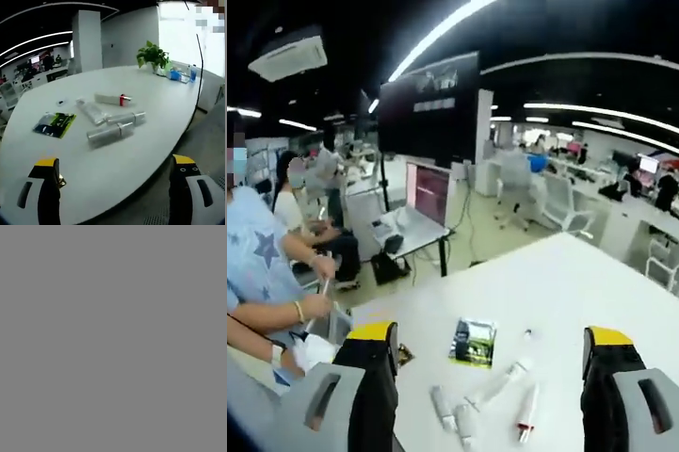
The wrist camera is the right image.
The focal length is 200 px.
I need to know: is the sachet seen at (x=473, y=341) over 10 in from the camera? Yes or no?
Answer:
Yes.
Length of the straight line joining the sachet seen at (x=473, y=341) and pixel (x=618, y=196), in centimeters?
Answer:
Approximately 243.0 cm.
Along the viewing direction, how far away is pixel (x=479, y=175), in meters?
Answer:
Approximately 3.808 m.
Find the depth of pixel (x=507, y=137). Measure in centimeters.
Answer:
Approximately 491.6 cm.
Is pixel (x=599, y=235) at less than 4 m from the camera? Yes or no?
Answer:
Yes.
